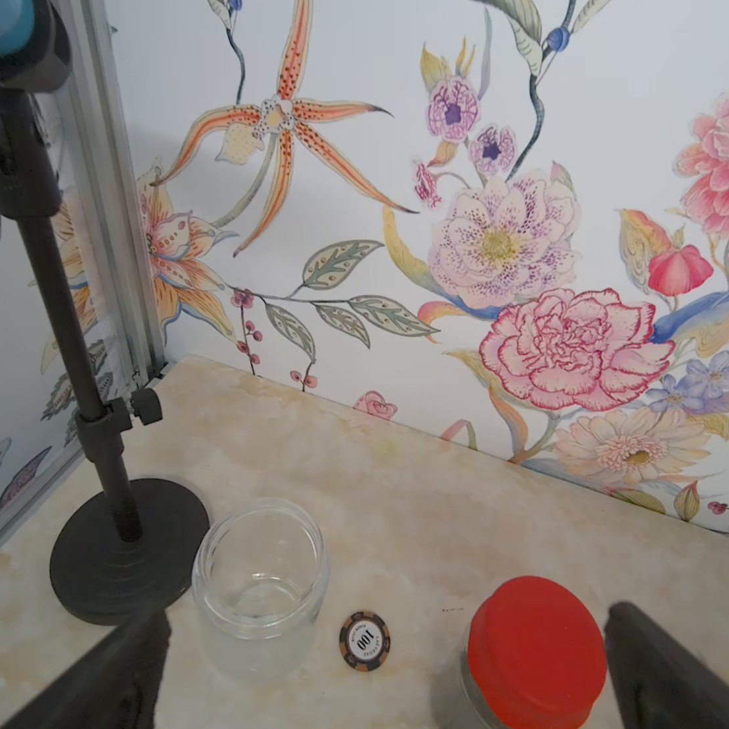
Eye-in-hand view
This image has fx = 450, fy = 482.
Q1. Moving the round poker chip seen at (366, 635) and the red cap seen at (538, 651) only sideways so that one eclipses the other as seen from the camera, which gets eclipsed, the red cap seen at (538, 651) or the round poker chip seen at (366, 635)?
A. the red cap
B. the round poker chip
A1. B

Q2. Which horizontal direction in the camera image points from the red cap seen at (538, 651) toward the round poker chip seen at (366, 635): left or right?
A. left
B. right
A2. A

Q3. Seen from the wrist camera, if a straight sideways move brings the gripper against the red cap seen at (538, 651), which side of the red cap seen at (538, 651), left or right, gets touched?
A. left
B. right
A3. A

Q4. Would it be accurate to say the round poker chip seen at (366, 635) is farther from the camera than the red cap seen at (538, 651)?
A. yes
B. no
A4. A

